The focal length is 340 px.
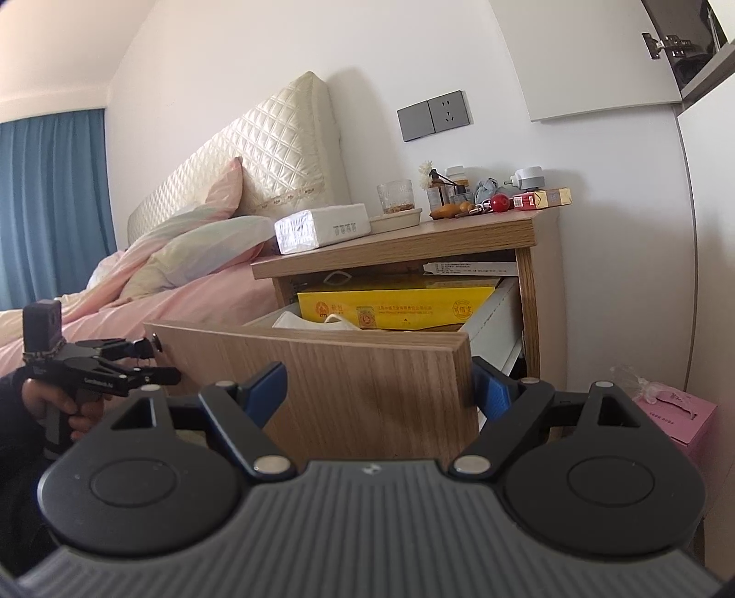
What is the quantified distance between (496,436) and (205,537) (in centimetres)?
6.0

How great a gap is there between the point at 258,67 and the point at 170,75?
885 millimetres

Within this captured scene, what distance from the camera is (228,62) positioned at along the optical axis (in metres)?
1.072

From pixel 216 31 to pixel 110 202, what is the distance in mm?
2338

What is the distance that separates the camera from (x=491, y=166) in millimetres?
679

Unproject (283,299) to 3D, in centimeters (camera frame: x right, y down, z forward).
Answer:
(-14.0, 1.9, 52.4)

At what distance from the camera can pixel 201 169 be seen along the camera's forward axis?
113.3cm

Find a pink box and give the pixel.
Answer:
[675, 414]

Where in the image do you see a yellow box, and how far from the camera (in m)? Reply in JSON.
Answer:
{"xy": [395, 308], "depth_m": 0.392}

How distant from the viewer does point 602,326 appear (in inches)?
24.21

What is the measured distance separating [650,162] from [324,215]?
0.629 m

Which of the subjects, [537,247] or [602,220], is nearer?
[537,247]

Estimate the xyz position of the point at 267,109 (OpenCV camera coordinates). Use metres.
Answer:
(-0.310, -0.523, 0.874)

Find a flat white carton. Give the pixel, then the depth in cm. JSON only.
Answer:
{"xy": [473, 268], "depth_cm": 36.0}

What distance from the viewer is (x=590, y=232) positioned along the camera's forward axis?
58.9 centimetres

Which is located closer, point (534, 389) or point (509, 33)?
point (534, 389)

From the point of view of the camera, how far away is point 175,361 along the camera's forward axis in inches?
11.22

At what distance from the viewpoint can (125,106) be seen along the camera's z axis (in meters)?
1.881

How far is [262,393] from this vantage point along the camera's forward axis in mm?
104

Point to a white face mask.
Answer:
[291, 321]

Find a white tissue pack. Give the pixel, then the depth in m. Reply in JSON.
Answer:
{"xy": [322, 226], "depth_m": 0.495}
